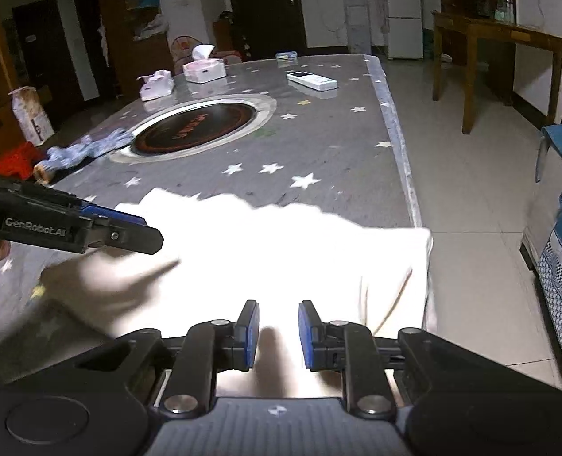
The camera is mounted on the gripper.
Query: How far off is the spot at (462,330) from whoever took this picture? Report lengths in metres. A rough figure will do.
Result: Looks like 0.87 metres.
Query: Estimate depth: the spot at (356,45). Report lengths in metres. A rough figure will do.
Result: That's 4.14 metres.
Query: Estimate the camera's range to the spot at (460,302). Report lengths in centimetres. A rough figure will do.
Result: Its depth is about 95 centimetres.
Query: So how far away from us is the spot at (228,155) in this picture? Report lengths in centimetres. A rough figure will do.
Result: The spot at (228,155) sits about 42 centimetres away.
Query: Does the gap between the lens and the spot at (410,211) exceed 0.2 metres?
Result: Yep
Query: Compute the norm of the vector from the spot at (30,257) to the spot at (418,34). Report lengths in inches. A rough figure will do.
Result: I'd say 185 inches.
